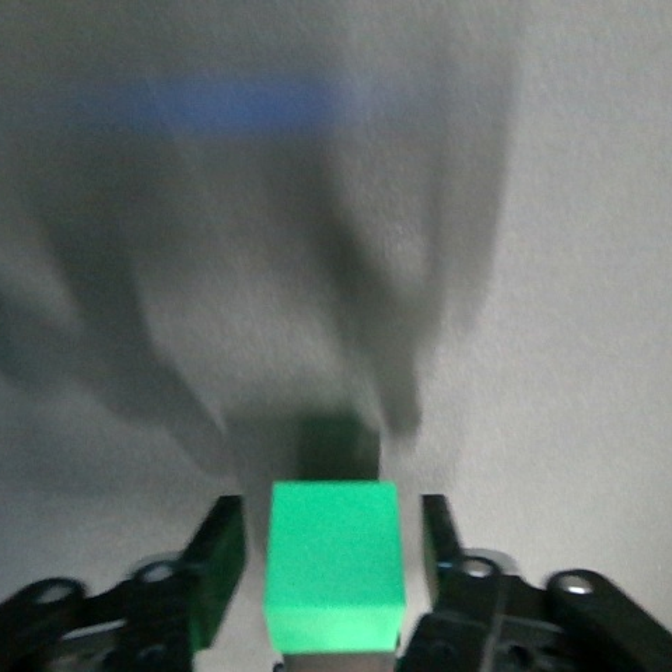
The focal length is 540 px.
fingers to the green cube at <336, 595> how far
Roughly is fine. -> Distance is 5 cm.
